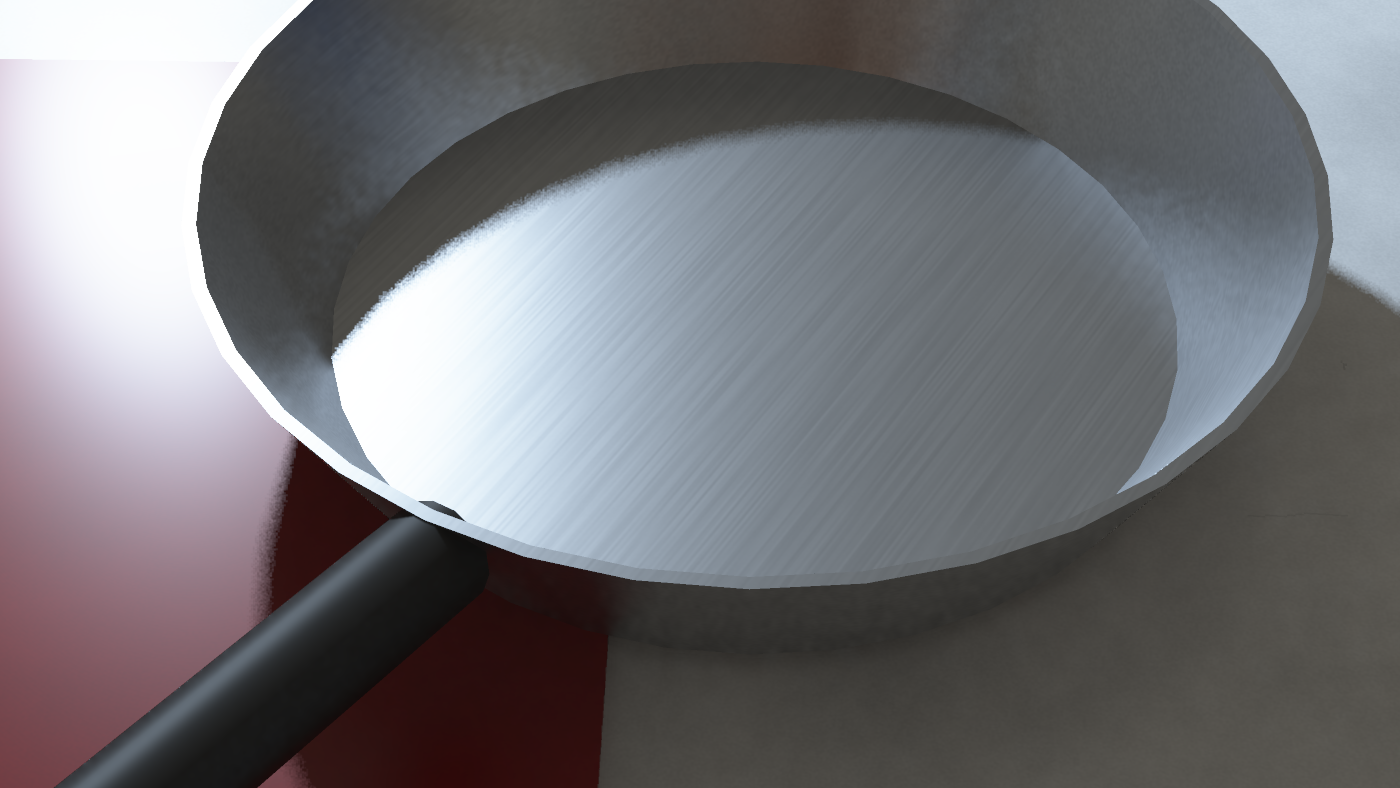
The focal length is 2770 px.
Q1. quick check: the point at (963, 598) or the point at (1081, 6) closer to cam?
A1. The point at (963, 598)

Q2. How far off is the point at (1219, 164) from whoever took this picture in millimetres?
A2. 614 mm

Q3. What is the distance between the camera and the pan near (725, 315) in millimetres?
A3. 612 mm

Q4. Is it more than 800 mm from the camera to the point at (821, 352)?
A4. No

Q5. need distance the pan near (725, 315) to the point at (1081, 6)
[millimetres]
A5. 117 mm

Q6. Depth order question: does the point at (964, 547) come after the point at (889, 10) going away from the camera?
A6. No

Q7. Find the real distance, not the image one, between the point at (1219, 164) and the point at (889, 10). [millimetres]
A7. 100 mm

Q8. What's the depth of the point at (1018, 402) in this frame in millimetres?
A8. 591 mm

